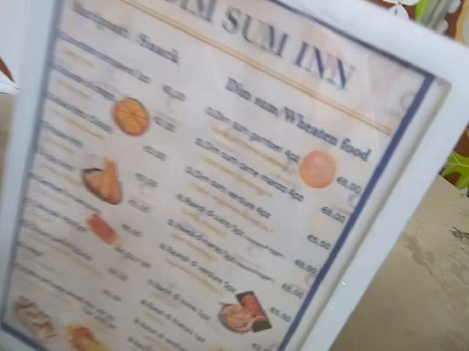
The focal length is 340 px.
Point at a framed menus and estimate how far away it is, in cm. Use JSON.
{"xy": [240, 123], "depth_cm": 13.5}
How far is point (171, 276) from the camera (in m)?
0.160
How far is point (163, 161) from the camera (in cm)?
14.6
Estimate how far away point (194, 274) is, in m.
0.157
